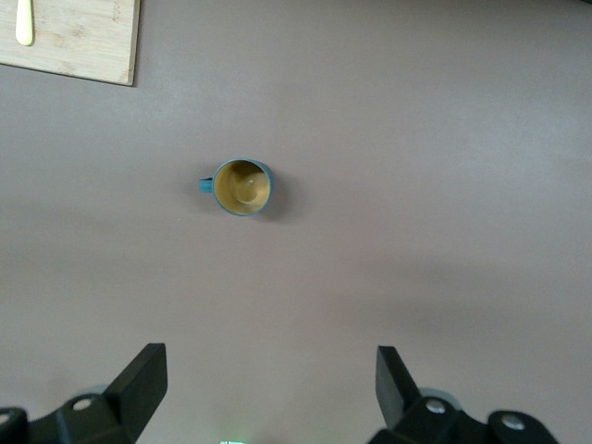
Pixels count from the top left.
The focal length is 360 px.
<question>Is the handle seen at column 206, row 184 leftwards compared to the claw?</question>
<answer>yes</answer>
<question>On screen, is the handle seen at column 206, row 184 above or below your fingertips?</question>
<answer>above</answer>
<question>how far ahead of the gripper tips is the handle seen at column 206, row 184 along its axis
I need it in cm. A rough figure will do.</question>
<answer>approx. 40 cm</answer>
